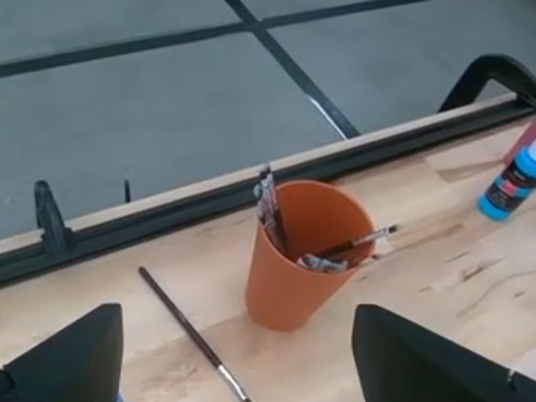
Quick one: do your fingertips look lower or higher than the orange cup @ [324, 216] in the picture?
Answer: In the picture, the fingertips appear lower than the orange cup @ [324, 216].
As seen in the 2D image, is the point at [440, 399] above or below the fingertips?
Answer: In the 2D image, the point at [440, 399] is below the fingertips.
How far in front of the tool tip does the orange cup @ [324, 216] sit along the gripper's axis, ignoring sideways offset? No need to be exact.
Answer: It's 0.27 metres.
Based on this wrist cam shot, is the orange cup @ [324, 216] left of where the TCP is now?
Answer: No.
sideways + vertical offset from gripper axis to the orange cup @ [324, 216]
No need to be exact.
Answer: Move 0.08 metres right and 0.07 metres down.
